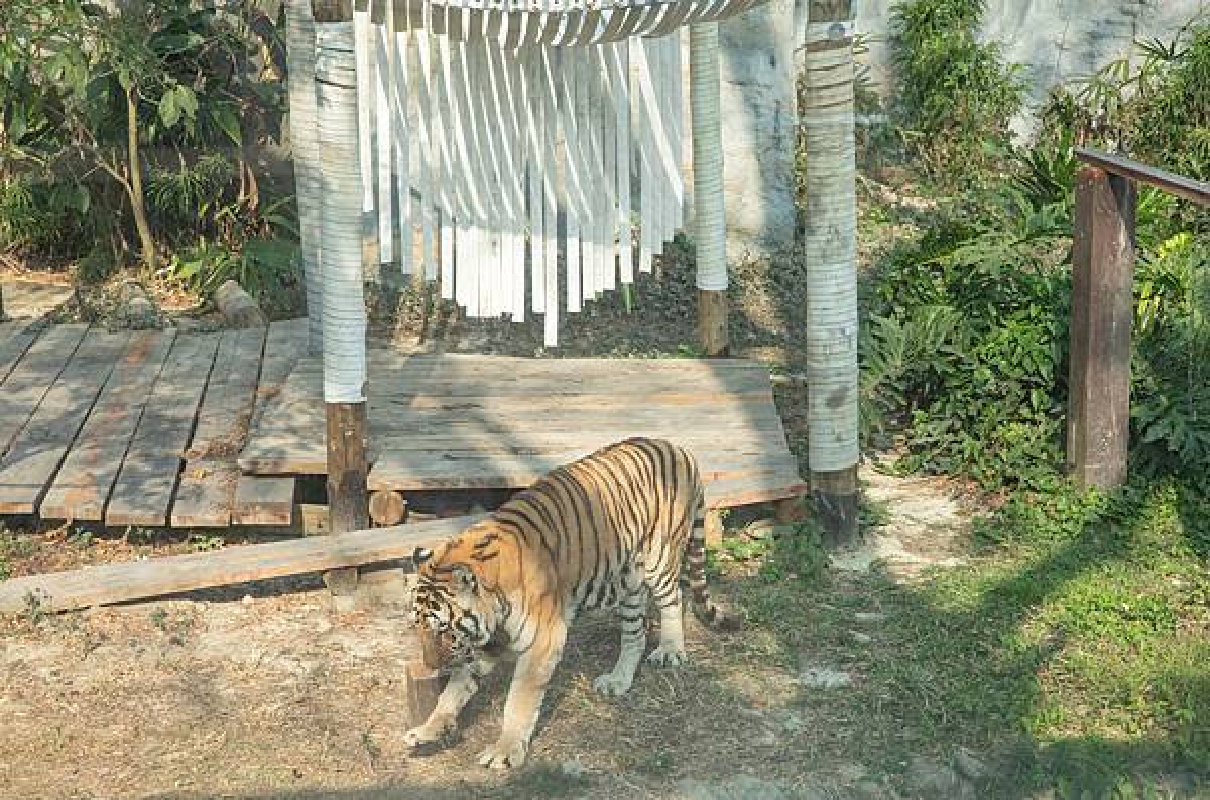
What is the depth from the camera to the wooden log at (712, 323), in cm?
868.8
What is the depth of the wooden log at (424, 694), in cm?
545.7
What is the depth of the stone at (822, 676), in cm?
607.0
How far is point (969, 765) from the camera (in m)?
5.430
